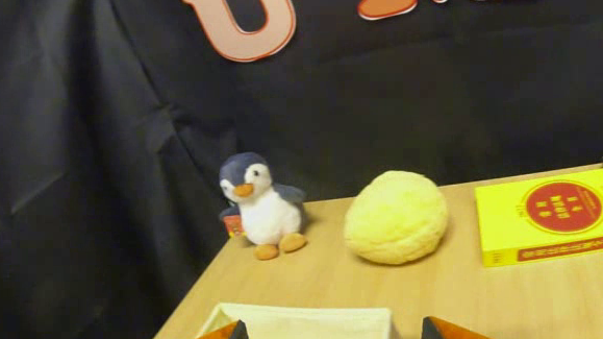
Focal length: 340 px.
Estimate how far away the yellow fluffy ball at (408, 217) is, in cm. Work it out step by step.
Physical size: about 14.9 cm
Edge pixels: (346, 217), (447, 217)
Size in the image = 447 - 346 = 101 px
Distance from the camera = focal length * physical size / size in the image = 340 * 14.9 / 101 = 50.2 cm
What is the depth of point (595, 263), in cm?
35.8
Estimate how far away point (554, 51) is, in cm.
50.1
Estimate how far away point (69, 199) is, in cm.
73.2
